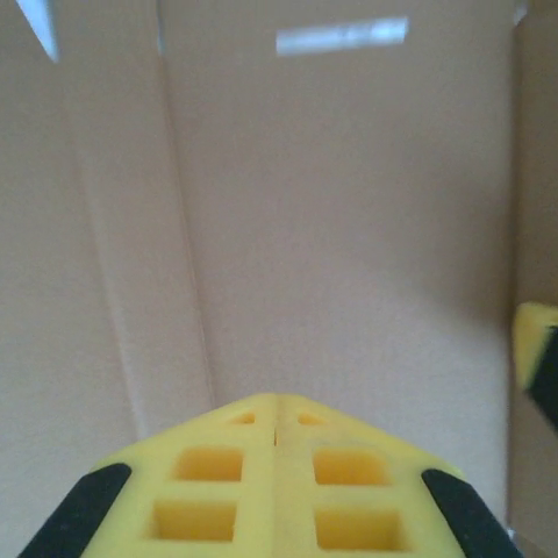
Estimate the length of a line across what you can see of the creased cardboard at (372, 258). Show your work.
Actual size: about 15.3 cm
Endpoints: (198, 258), (508, 258)
Size in pixels = 508 - 198 = 310 px
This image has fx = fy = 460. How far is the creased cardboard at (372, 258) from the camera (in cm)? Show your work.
Depth = focal length * actual size / size in pixels = 460 * 15.3 / 310 = 22.7 cm
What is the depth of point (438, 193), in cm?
21.6
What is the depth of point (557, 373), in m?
0.186
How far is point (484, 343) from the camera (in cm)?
23.5
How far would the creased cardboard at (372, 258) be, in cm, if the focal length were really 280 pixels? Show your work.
Depth = focal length * actual size / size in pixels = 280 * 15.3 / 310 = 13.8 cm
